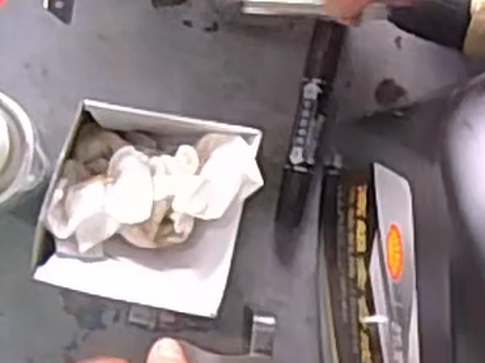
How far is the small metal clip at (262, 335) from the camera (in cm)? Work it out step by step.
Opposite edges: (264, 313), (261, 356)
Actual size: about 2.4 cm
Apparent size = sqrt((264 - 261)^2 + (356 - 313)^2) = 43 px
Focal length: about 910 px
Depth = focal length * actual size / apparent size = 910 * 2.4 / 43 = 50.8 cm
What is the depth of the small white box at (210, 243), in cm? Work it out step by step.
Opposite edges: (165, 113), (120, 302)
Actual size: about 10.5 cm
Apparent size = sqrt((165 - 120)^2 + (302 - 113)^2) = 194 px
Depth = focal length * actual size / apparent size = 910 * 10.5 / 194 = 49.3 cm
